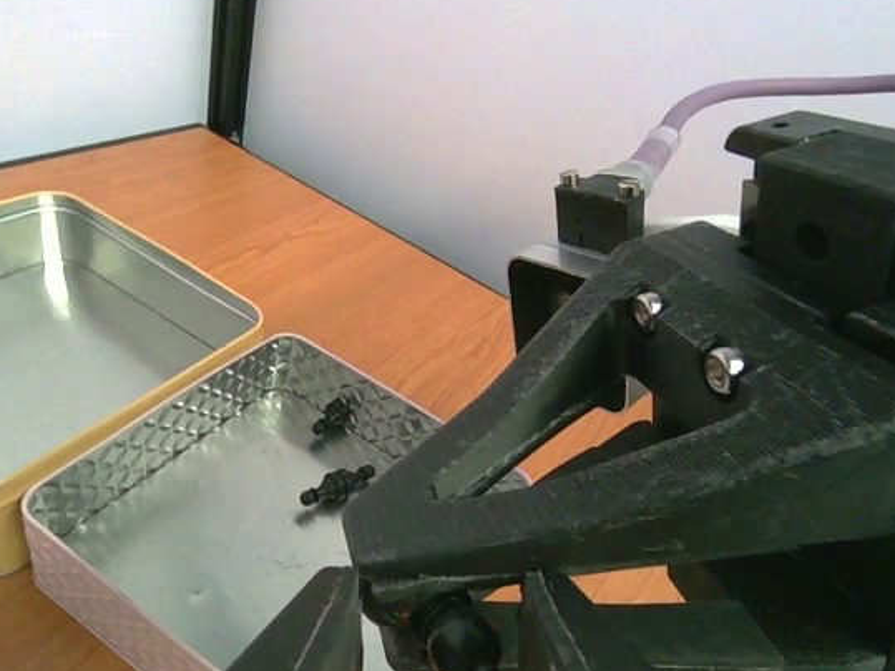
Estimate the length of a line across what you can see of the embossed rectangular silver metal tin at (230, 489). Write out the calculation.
Physical size ≈ 17.9 cm
Endpoints: (82, 621), (361, 374)
Apparent size = sqrt((361 - 82)^2 + (621 - 374)^2) = 373 px
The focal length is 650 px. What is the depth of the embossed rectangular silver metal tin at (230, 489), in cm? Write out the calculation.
Depth = focal length * physical size / apparent size = 650 * 17.9 / 373 = 31.2 cm
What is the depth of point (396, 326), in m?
0.492
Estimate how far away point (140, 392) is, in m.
0.375
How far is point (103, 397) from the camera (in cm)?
36.6
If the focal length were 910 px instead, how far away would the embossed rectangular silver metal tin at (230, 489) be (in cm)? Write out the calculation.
Depth = focal length * physical size / apparent size = 910 * 17.9 / 373 = 43.7 cm
